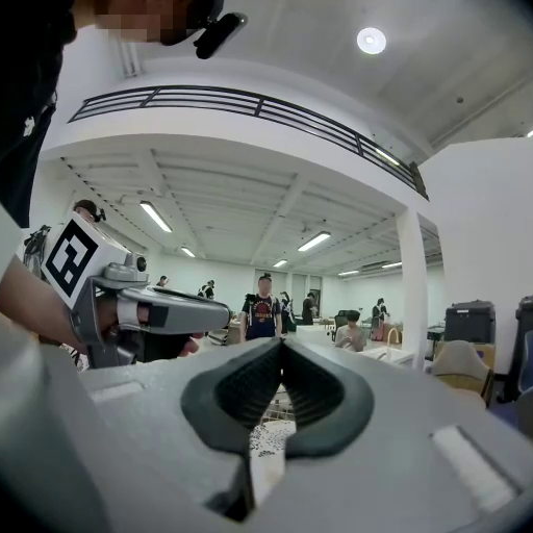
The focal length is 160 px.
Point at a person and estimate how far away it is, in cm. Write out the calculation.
Pixel: (262, 303)
Edges: (243, 308), (280, 305)
Size in the image = √((280 - 243)² + (308 - 305)²) = 37 px
Actual size ≈ 51.8 cm
Distance from the camera = focal length × actual size / size in the image = 160 × 51.8 / 37 = 224.0 cm
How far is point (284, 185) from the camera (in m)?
2.035
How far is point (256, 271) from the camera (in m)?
5.696
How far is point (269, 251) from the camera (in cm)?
491.5
